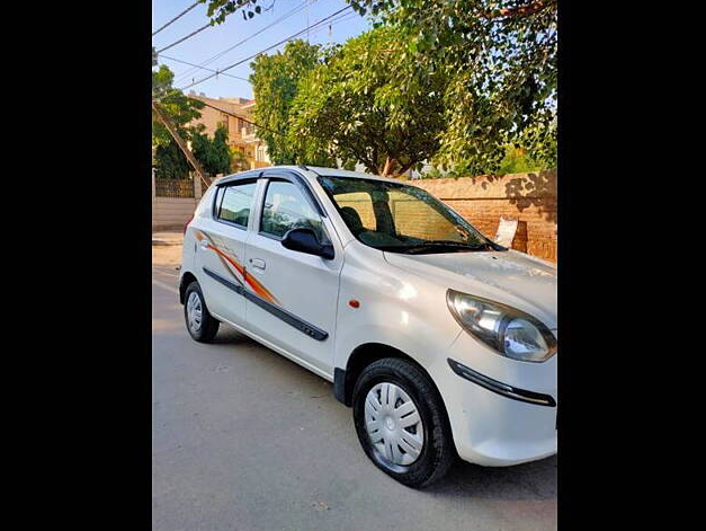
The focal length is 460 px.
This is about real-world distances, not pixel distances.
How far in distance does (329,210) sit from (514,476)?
181cm

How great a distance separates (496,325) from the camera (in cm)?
200

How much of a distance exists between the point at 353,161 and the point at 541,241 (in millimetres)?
6167

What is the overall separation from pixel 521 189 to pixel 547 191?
1.37 feet

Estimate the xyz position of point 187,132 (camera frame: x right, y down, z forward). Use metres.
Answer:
(-7.85, -6.30, 21.74)

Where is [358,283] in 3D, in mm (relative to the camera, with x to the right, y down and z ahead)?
(31, 98, 2472)

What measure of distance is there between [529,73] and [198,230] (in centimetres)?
470

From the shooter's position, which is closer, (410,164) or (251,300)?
(251,300)

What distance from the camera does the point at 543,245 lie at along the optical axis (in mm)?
7014

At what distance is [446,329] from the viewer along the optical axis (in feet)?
6.73

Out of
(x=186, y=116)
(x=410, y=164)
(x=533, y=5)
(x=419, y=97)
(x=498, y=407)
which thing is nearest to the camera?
(x=498, y=407)

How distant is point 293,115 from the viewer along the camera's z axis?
12.7m

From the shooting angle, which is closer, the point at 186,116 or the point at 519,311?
the point at 519,311

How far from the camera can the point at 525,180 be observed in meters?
7.16

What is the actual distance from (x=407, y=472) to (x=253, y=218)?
7.00ft

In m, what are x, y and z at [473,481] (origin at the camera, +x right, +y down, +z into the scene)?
(0.61, 1.09, 2.30)

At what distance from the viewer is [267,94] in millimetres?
19604

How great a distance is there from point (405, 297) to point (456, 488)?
3.18 feet

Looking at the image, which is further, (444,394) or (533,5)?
(533,5)

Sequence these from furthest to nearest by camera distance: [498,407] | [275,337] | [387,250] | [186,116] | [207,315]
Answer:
[186,116] → [207,315] → [275,337] → [387,250] → [498,407]

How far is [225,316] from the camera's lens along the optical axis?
3782mm

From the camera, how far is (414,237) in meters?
3.05

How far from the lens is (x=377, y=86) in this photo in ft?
28.4
